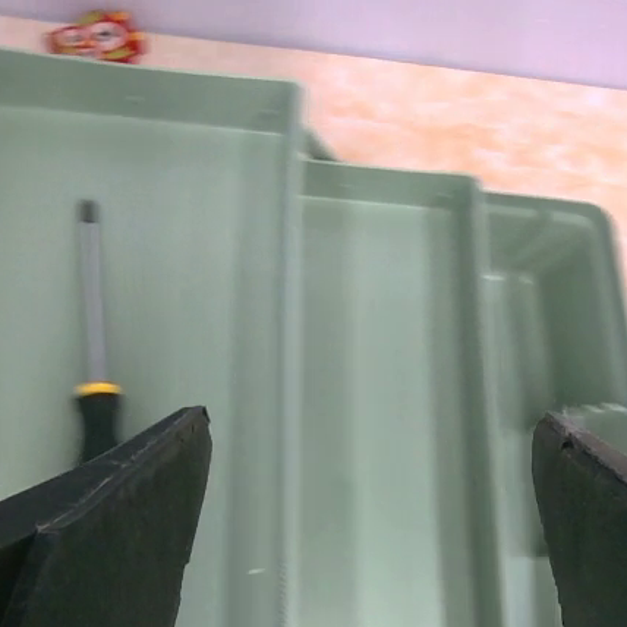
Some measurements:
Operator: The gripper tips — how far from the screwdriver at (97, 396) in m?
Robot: ~0.173 meters.
